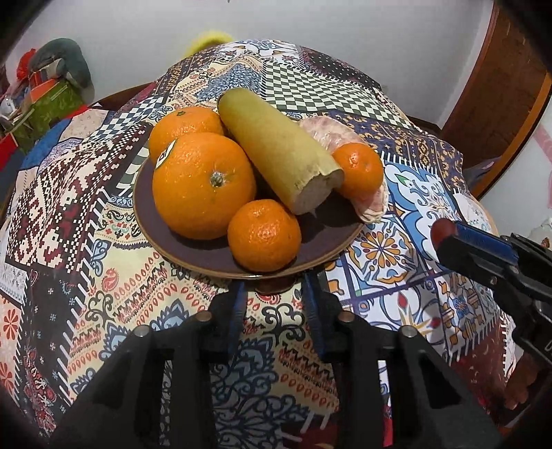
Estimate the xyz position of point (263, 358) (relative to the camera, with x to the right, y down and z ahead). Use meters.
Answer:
(-0.007, 0.074, 0.100)

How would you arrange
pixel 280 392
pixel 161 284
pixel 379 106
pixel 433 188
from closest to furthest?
pixel 280 392, pixel 161 284, pixel 433 188, pixel 379 106

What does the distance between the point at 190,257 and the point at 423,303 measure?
15.4 centimetres

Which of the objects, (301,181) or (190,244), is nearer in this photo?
(301,181)

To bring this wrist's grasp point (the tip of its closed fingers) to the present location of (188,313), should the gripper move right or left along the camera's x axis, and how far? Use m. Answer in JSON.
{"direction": "left", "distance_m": 0.051}

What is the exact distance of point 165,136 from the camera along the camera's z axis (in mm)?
126

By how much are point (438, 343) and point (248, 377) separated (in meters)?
0.13

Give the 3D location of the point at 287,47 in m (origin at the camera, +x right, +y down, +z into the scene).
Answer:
(0.028, -0.451, 0.406)

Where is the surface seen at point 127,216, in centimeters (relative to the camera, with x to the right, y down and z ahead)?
(-11.7, -0.5, 13.6)

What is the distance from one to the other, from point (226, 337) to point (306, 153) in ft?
0.27

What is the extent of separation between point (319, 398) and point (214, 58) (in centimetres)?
53.6

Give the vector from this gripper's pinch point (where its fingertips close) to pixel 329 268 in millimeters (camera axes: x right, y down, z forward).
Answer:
(35, -5, 3)

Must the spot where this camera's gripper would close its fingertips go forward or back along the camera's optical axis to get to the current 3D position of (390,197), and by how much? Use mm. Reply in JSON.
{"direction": "forward", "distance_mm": 40}

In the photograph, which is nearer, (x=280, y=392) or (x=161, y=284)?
(x=280, y=392)

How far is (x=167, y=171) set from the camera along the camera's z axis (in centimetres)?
9.4

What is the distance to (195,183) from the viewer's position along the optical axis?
0.10m

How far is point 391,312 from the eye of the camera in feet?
0.37

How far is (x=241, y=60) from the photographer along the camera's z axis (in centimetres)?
30.9

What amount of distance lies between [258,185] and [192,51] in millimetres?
1354

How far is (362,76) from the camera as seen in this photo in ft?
1.40

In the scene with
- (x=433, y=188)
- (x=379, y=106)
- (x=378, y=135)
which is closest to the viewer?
(x=433, y=188)

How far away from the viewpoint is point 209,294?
11.9 cm

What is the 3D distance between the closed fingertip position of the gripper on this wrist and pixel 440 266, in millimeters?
134

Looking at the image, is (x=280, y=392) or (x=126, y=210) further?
(x=126, y=210)

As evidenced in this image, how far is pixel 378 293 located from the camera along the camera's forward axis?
0.395 ft

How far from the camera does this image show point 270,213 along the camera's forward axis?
99mm

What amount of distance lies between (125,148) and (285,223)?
0.19 meters
